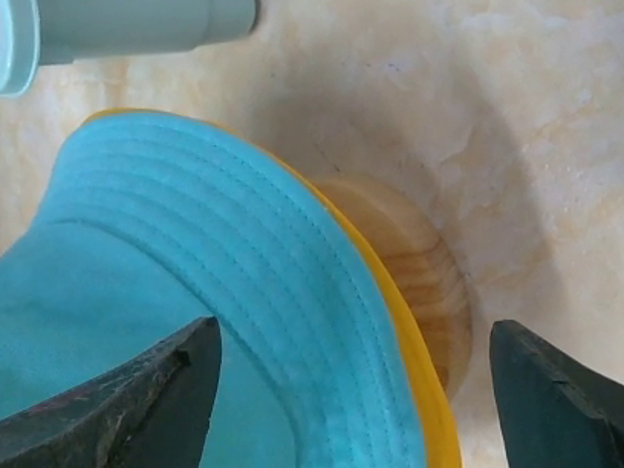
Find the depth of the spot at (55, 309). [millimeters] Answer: 191 millimeters
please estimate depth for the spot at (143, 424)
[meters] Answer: 0.098 meters
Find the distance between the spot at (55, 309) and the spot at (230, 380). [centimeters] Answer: 5.8 centimeters
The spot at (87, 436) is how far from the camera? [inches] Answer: 3.2 inches
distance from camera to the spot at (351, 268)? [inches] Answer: 8.0 inches
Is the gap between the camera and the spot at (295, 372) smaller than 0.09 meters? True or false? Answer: false
